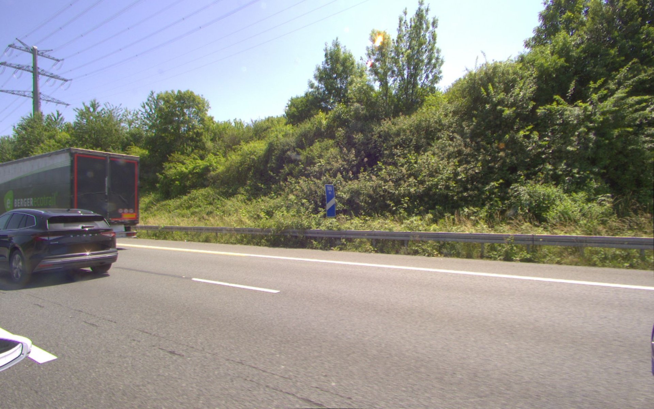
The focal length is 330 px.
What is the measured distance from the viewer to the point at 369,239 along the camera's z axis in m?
13.5

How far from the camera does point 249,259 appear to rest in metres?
11.0

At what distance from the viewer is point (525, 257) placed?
10.2 meters

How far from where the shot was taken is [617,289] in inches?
253

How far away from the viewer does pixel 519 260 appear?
1021cm

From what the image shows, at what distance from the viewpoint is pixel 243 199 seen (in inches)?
909

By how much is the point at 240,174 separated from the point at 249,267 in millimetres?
17172

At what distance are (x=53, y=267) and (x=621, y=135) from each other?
1843cm

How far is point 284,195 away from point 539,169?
42.6 ft

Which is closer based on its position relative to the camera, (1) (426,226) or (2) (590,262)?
(2) (590,262)

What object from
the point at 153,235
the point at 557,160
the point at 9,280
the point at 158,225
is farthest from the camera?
the point at 158,225

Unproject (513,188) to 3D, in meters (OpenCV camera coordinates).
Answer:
(7.37, -0.84, 13.25)

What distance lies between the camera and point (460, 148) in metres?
15.6

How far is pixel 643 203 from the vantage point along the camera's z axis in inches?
474

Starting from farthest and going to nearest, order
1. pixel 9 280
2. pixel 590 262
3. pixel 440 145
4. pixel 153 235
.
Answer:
pixel 153 235
pixel 440 145
pixel 590 262
pixel 9 280

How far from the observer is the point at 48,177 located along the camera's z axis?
44.5ft

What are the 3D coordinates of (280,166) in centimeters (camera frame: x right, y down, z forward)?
(-324, -296, 2327)

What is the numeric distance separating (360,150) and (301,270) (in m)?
12.6

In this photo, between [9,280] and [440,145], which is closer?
[9,280]

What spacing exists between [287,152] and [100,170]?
1223 centimetres

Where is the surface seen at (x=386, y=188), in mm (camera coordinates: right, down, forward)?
(2811, -1027, 15820)

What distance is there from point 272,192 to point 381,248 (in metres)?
11.5

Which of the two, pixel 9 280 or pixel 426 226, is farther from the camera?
pixel 426 226
